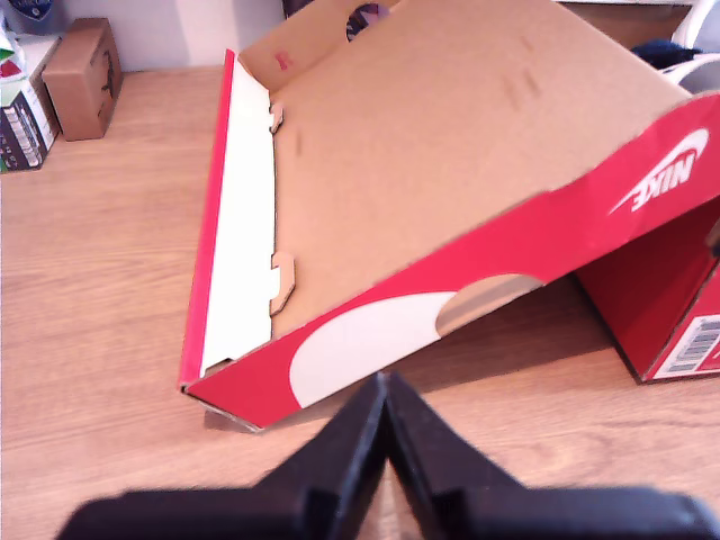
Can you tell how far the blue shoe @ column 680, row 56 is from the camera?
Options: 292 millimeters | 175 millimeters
292 millimeters
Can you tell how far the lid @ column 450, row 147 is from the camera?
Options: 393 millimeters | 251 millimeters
251 millimeters
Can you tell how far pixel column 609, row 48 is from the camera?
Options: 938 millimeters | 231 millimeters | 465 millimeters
231 millimeters
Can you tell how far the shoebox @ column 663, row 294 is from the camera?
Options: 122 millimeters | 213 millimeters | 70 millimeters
213 millimeters
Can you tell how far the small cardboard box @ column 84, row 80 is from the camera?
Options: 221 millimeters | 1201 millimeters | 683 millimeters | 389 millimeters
389 millimeters
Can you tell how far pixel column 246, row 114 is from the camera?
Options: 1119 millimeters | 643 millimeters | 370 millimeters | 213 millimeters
370 millimeters
